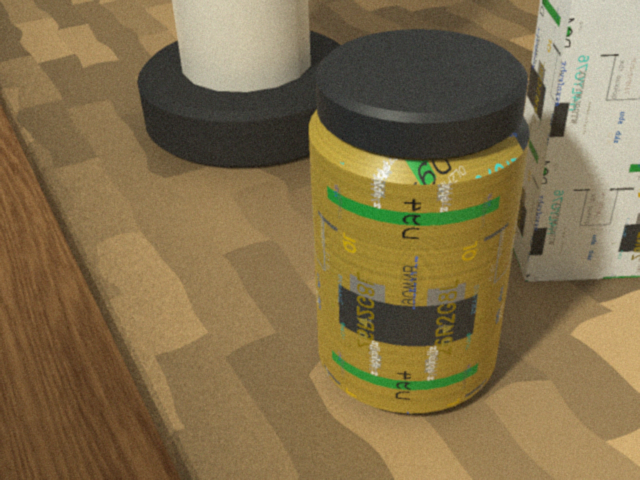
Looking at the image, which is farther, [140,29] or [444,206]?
[140,29]

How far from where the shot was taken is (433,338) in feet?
0.830

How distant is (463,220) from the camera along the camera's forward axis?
22.6cm

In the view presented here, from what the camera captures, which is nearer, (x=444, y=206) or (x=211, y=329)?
(x=444, y=206)

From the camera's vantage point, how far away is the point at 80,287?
4.387 feet

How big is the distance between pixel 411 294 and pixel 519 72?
0.074 metres

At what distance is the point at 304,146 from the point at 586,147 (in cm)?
16.7

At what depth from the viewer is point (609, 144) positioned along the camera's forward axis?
0.298 meters

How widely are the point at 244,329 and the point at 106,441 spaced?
2.718 ft

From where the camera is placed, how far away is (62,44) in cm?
57.4

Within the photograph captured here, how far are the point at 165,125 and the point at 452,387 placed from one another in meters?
0.230

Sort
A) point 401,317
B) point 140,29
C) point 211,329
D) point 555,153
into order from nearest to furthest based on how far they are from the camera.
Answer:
1. point 401,317
2. point 555,153
3. point 211,329
4. point 140,29

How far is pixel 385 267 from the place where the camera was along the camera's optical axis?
0.238 m

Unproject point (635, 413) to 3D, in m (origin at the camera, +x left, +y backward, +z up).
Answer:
(-0.114, -0.279, -0.063)

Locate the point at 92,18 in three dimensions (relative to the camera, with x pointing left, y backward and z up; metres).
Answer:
(0.181, -0.615, 0.177)

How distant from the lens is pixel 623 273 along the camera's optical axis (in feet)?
1.106

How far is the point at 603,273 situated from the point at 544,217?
4.4 centimetres

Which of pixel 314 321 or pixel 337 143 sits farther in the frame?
pixel 314 321

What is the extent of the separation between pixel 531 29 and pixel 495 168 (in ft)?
1.270

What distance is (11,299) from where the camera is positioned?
1317 millimetres

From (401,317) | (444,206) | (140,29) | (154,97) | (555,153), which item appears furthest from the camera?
(140,29)

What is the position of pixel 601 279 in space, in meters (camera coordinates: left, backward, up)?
(-0.124, -0.340, -0.017)

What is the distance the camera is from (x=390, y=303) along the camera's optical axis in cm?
24.6
